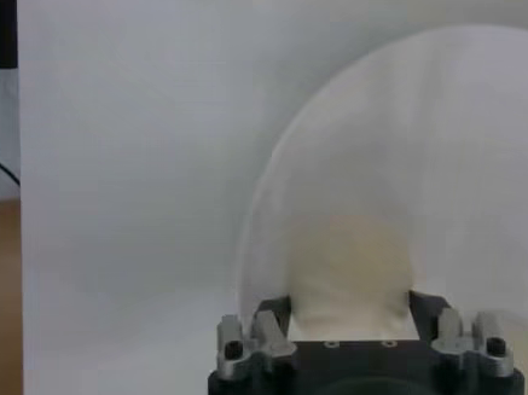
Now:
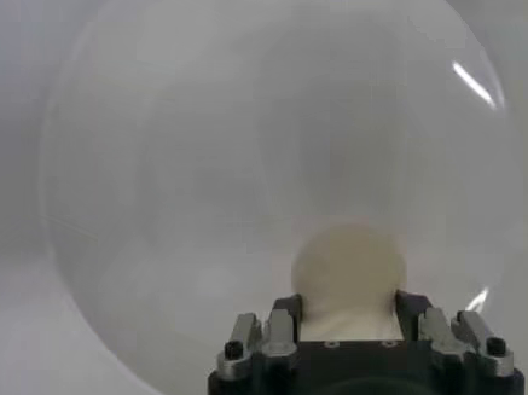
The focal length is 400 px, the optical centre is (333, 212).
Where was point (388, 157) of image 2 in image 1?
out of view
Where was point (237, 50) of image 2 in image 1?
[413, 143]
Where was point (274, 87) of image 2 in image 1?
[446, 179]
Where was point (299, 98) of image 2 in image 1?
[469, 189]
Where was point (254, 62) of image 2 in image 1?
[428, 154]
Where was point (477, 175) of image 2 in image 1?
out of view
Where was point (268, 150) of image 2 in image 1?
[437, 243]
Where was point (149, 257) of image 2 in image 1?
hidden
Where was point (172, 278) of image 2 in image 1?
hidden
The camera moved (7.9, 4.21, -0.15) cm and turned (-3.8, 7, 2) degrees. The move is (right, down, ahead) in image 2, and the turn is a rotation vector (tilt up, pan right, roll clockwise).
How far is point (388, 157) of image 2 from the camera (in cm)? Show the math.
Match in image 1: out of view, so can't triangulate
Depth by eye: about 29.0 cm
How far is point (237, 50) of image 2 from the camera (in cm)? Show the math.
Match in image 1: (413, 143)
Lens distortion: small
With the camera's turn undone = (413, 143) rotated by (3.8, -7, -2) degrees = (361, 115)
Shift in x = 361 - 237 = 124 px
Pixels from centre = 361 - 333 = 28 px
Depth = (focal length * move right - pixels from centre * move ahead) / shift = (400 * 7.9 - 28 * (-0.15)) / 124 = (3160 - (-4.2)) / 124 = 3164.2 / 124 = 25.5 cm
